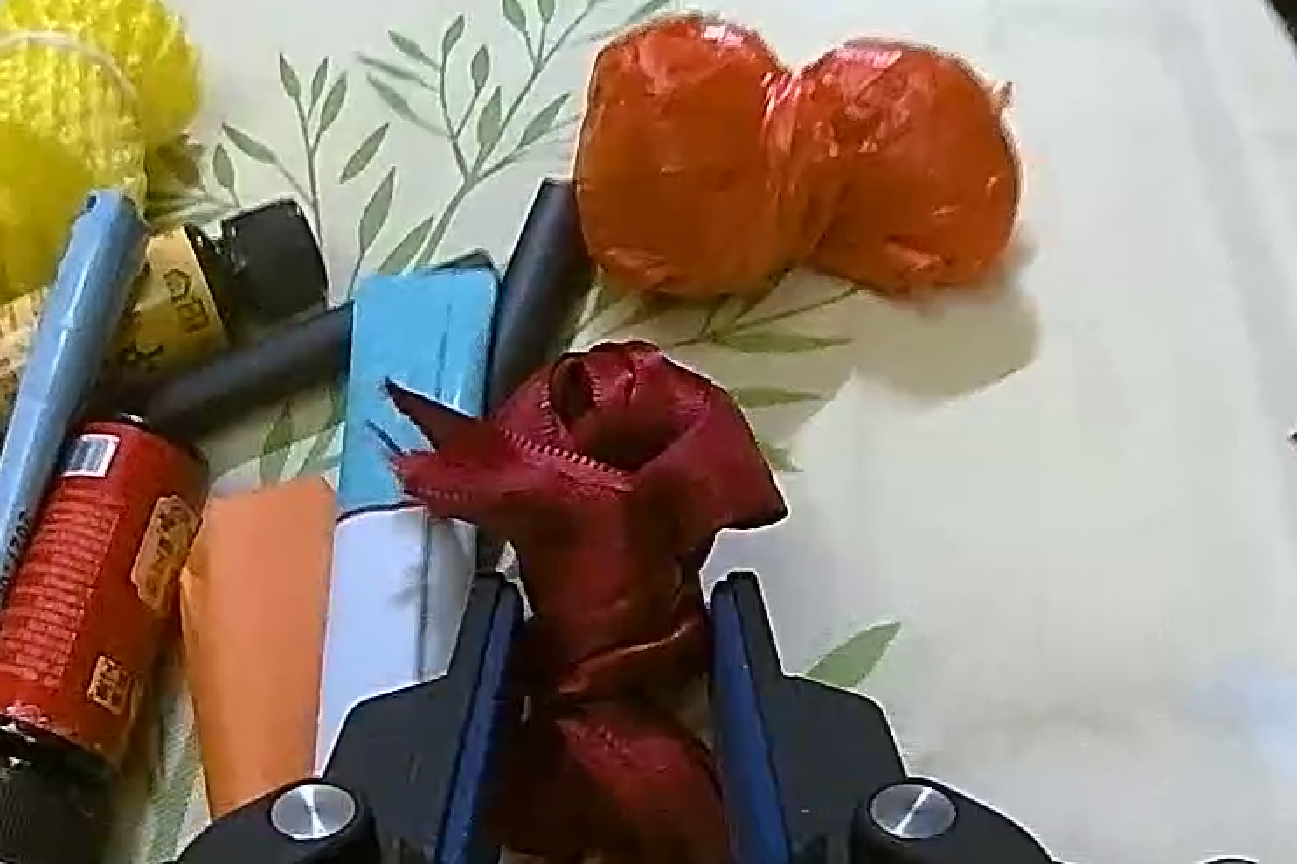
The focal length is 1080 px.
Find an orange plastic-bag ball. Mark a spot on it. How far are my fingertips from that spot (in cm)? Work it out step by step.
Where the fingertips would meet: pixel (629, 640), depth ≈ 12.9 cm
Orange plastic-bag ball: pixel (930, 179), depth ≈ 17.4 cm
Ahead = object depth - fingertip depth = 17.4 - 12.9 = 4.5 cm
Right of the fingertips ≈ 5.1 cm
Down from the fingertips ≈ -6.4 cm
Total distance = sqrt(ahead^2 + right^2 + down^2) = sqrt(4.5^2 + 5.1^2 + (-6.4)^2) = 9.3 cm
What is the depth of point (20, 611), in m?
0.127
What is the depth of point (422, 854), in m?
0.078
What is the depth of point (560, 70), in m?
0.242
